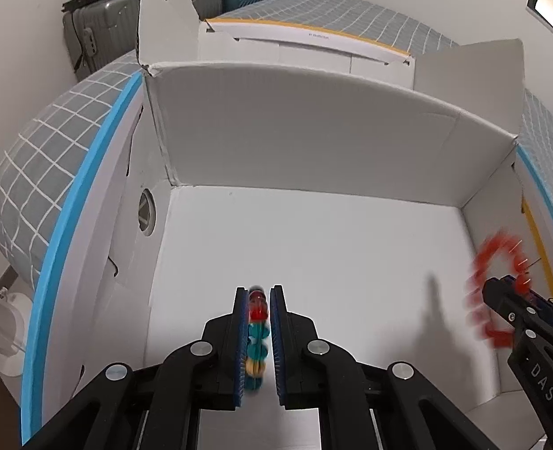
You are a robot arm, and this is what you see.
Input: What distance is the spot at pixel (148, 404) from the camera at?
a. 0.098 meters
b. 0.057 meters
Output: b
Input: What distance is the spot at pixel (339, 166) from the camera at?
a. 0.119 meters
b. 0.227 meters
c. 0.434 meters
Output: b
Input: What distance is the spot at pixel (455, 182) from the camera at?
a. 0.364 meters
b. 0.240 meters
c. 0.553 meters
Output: b
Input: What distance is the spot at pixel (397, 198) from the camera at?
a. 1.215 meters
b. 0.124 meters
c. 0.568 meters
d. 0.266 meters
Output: d
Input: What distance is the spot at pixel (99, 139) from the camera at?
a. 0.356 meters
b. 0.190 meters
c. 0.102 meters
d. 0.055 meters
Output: c
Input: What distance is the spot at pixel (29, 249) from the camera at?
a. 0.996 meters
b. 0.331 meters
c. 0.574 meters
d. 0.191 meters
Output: d
